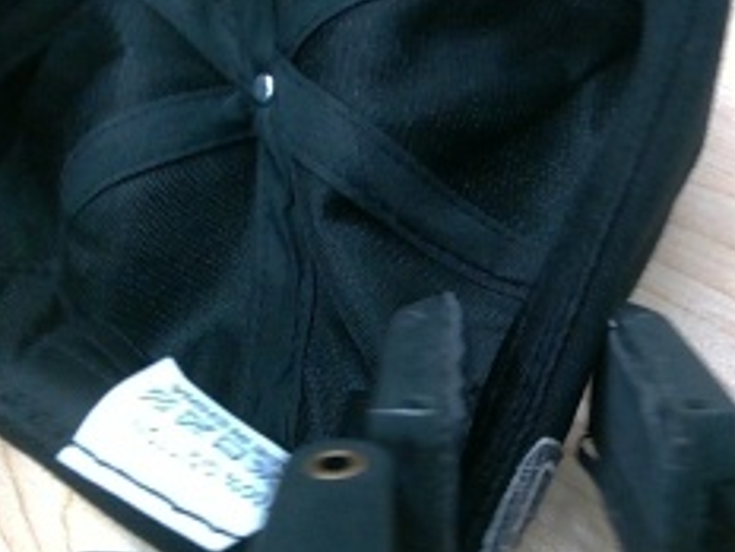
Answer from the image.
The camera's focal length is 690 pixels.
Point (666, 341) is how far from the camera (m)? Roughly 0.081 m from the viewpoint.
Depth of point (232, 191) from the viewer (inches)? Estimated at 5.9 in.
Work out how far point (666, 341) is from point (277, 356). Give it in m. About 0.072 m, straight-line.
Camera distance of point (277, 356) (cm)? About 12.9 cm.
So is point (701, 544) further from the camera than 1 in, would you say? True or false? true
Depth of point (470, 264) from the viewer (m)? About 0.121 m from the camera.
